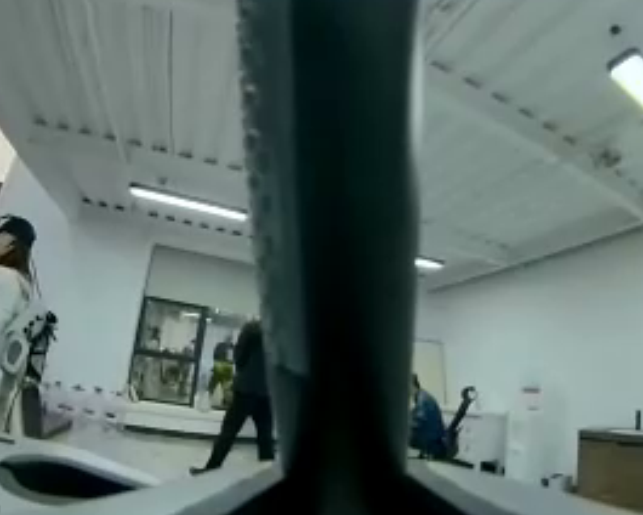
the surface at (622, 472) depth: 6.6 feet
the surface at (435, 25) depth (from camera): 5.5 feet
the surface at (547, 409) depth estimate: 10.8 feet
camera range to the surface at (513, 224): 12.0 feet
the surface at (355, 171) depth: 0.2 feet
further back: the surface at (498, 231) or the surface at (632, 324): The surface at (498, 231)
